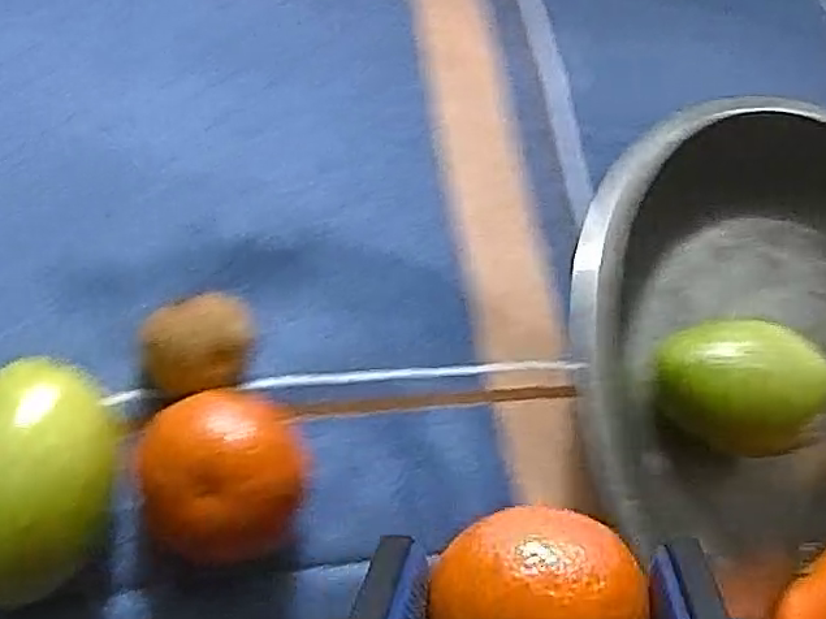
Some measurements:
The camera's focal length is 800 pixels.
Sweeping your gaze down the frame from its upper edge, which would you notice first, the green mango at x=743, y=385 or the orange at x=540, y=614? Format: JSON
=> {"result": "the green mango"}
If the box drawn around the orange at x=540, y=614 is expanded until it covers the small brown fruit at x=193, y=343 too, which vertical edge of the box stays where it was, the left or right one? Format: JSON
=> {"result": "right"}
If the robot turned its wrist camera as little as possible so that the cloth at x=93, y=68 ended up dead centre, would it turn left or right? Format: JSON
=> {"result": "left"}
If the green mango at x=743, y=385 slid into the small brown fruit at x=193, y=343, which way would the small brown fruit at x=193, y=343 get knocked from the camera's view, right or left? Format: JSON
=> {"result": "left"}
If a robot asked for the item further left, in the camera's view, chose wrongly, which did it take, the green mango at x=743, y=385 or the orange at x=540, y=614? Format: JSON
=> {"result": "the green mango"}
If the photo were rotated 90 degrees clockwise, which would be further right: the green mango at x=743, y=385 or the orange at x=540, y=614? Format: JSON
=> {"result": "the green mango"}
